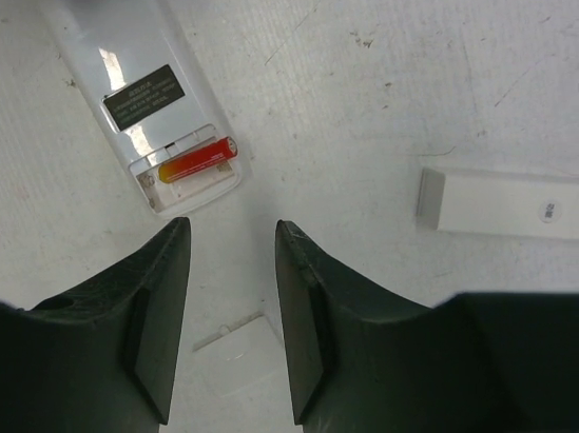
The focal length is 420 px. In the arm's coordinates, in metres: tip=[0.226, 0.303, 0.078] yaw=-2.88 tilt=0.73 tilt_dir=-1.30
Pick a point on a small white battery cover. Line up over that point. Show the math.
Small white battery cover: at (242, 343)
Spot straight below the gripper: (234, 194)
Gap right in the image ≈ 0.005 m
Gap up in the image ≈ -0.086 m
Image right, in the arm's axes = (cos(yaw), sin(yaw)) = (cos(-2.88), sin(-2.88)) = (-0.966, -0.259)
Image up, in the arm's axes = (-sin(yaw), cos(yaw)) = (0.259, -0.966)
Move = gap right × image right + gap up × image up = 0.005 × (-0.966, -0.259) + (-0.086) × (0.259, -0.966) = (-0.027, 0.082) m
New position = tip + move = (0.226, 0.303) + (-0.027, 0.082) = (0.199, 0.385) m
Length of the move = √((-0.027)² + 0.082²) = 0.086 m
Lined up before moving (within 0.02 m)? 0.086 ≥ 0.02, so no
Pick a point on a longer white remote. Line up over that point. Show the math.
Longer white remote: at (500, 203)
Spot straight below the gripper: (234, 194)
Gap right in the image ≈ 0.129 m
Gap up in the image ≈ 0.001 m
Image right, in the arm's axes = (cos(yaw), sin(yaw)) = (cos(-2.88), sin(-2.88)) = (-0.966, -0.259)
Image up, in the arm's axes = (-sin(yaw), cos(yaw)) = (0.259, -0.966)
Move = gap right × image right + gap up × image up = 0.129 × (-0.966, -0.259) + 0.001 × (0.259, -0.966) = (-0.124, -0.034) m
New position = tip + move = (0.226, 0.303) + (-0.124, -0.034) = (0.102, 0.269) m
Length of the move = √((-0.124)² + (-0.034)²) = 0.129 m
Lined up before moving (within 0.02 m)? 0.129 ≥ 0.02, so no
